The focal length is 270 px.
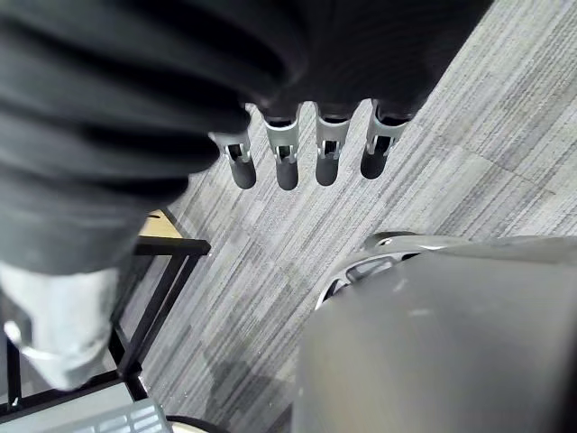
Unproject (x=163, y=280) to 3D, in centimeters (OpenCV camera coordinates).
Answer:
(-39.2, 17.7, 90.8)

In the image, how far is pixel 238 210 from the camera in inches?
33.78

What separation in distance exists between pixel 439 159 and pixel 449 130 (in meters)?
0.062

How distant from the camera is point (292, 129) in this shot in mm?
148

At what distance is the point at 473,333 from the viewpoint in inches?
4.15

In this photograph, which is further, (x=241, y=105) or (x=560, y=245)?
(x=560, y=245)

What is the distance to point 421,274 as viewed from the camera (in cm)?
14.6

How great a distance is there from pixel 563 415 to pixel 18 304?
182mm

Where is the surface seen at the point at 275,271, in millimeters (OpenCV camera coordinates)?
(-17, 128, 775)

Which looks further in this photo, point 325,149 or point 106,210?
point 325,149

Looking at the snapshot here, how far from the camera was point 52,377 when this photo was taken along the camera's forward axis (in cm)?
13.7

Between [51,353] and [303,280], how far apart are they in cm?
63.4

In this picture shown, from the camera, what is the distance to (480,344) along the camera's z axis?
0.330 ft

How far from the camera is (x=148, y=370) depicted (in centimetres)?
106.5

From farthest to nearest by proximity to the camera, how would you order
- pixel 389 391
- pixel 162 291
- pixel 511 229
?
pixel 162 291
pixel 511 229
pixel 389 391

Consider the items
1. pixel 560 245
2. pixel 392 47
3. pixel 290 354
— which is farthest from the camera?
pixel 290 354

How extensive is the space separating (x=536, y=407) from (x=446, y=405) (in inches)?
0.99

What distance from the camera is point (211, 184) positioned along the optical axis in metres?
0.926

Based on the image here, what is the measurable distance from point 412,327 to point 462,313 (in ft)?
0.070

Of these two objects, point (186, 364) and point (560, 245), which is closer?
point (560, 245)

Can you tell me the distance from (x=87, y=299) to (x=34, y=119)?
0.265ft

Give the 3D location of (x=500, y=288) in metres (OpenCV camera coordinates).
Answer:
(0.093, 0.026, 0.115)

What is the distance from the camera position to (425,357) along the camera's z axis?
0.109 meters
